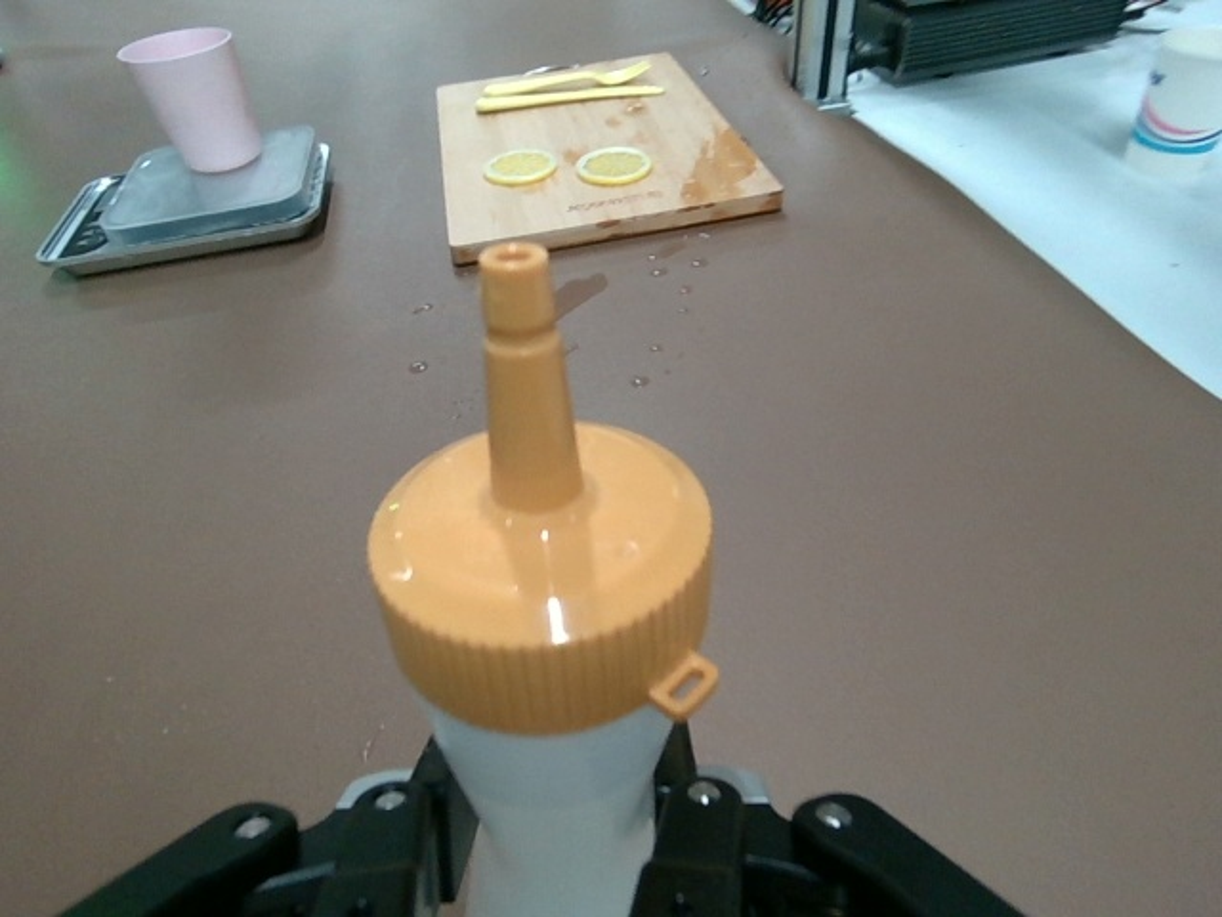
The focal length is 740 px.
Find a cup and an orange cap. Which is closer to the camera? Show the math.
Cup: pixel (188, 75), depth: about 51.0 cm
Orange cap: pixel (541, 549), depth: about 9.8 cm
Compare the depths: 9.8 < 51.0
Closer to the camera: orange cap
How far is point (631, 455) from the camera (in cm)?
10.9
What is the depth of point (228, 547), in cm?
35.0
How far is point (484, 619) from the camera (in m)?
0.093
